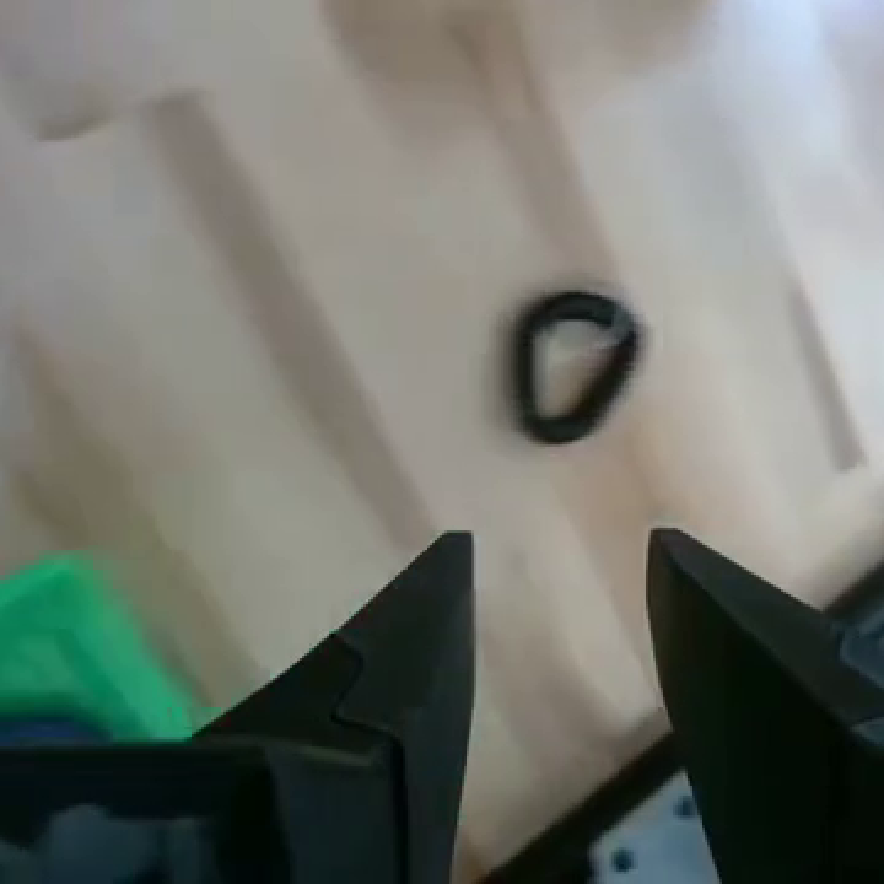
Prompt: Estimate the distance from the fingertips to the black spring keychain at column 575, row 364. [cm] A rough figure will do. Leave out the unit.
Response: 18

